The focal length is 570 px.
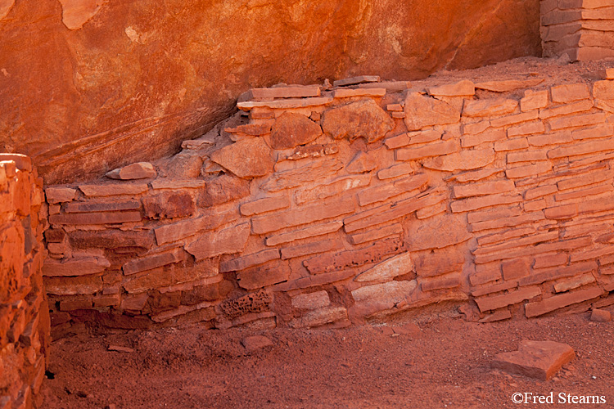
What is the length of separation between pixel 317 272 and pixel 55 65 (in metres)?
2.08

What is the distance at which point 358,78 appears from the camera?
407 cm

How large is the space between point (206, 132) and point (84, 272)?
4.13 ft

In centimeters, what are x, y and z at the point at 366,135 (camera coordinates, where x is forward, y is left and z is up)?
(387, -40, 47)

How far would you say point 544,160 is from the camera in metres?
4.12

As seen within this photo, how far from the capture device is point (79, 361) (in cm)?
330

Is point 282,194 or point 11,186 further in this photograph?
point 282,194

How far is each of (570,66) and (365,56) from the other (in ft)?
5.16

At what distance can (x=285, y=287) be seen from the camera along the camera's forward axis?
376 centimetres

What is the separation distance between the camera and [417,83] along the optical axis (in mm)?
4246

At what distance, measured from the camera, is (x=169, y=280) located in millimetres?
3602

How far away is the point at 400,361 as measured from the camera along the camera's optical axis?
3.44 metres

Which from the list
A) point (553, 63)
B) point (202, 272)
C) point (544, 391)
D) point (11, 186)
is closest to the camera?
point (11, 186)

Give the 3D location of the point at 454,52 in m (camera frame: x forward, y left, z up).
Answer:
(4.84, -1.25, 1.28)

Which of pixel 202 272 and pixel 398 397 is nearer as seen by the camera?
pixel 398 397

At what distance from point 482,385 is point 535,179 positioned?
1.75 m

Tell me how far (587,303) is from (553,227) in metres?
0.64

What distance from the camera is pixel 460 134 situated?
403 cm

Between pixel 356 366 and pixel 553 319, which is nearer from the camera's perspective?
pixel 356 366

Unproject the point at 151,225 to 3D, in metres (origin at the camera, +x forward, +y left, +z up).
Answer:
(3.56, 0.97, -0.13)

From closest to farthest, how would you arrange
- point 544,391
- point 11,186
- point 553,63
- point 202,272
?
point 11,186 < point 544,391 < point 202,272 < point 553,63

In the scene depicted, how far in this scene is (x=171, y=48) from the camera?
12.4ft

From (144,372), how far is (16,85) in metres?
1.84
